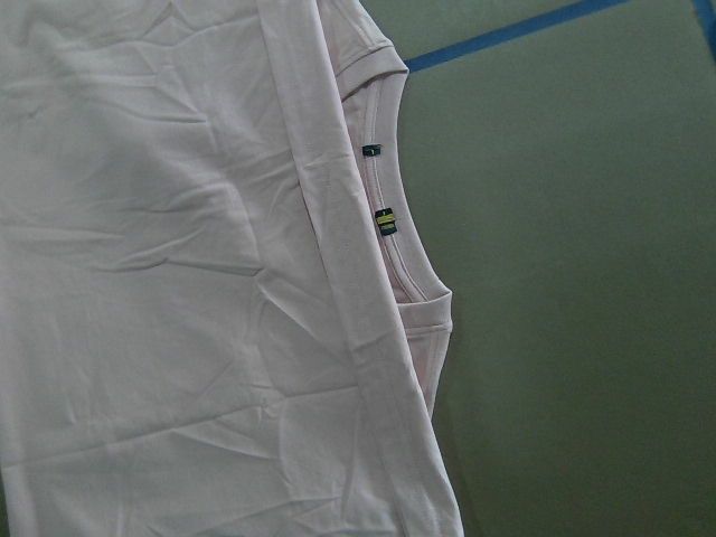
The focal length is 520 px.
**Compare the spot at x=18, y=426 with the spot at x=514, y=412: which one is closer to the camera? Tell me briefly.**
Going with the spot at x=514, y=412.

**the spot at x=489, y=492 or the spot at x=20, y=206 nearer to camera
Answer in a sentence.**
The spot at x=489, y=492 is in front.

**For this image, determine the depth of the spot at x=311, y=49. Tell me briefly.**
Somewhere near 36.2 cm.

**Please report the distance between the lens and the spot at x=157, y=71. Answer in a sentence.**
It's about 38.5 cm away.

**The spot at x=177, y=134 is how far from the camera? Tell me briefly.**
About 37.6 cm from the camera.

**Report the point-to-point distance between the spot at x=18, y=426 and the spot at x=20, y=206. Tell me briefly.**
Close to 16.4 cm.

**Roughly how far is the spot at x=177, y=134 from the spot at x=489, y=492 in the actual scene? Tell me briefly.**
Approximately 32.4 cm.

